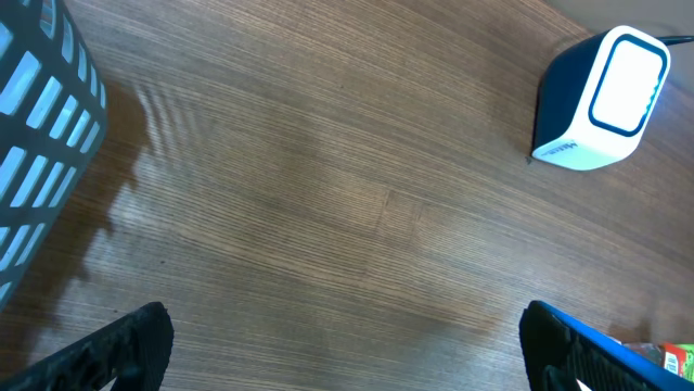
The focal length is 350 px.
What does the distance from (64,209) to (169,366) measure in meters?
0.140

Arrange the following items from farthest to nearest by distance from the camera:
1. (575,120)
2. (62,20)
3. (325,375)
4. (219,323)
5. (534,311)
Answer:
(575,120)
(325,375)
(219,323)
(62,20)
(534,311)

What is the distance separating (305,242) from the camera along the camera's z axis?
0.305 metres

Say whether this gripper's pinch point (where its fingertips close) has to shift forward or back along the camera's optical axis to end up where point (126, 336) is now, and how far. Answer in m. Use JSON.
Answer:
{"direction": "back", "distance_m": 0.019}

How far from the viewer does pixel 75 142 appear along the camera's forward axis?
22.2cm

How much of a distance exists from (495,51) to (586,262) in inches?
10.21

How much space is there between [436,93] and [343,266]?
0.648 feet

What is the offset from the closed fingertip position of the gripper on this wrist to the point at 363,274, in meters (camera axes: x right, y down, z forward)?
(0.015, 0.036, 0.223)

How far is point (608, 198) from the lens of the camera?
1.372 ft

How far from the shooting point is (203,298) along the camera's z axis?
0.907 ft

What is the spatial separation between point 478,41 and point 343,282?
0.294m

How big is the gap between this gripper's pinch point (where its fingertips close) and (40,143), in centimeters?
19.1

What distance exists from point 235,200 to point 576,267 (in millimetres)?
372

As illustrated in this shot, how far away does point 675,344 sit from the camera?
392 millimetres

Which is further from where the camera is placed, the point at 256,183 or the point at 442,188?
the point at 442,188

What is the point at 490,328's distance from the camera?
35.2 cm

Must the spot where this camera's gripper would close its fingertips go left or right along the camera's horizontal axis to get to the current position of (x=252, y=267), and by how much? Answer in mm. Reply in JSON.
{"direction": "left", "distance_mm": 78}

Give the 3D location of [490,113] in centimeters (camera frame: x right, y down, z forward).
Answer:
(15.3, -8.9, 37.7)

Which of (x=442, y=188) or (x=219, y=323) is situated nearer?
(x=219, y=323)

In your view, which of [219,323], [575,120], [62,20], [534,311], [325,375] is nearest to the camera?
[534,311]

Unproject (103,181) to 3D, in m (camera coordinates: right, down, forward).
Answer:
(-0.185, -0.011, 0.264)

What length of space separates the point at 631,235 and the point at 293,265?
0.411 m

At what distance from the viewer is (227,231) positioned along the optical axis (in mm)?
287

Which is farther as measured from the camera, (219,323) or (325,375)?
(325,375)

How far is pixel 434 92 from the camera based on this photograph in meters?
0.359

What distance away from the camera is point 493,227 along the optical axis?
36.5cm

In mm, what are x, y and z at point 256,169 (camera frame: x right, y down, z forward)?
(-78, -23, 298)
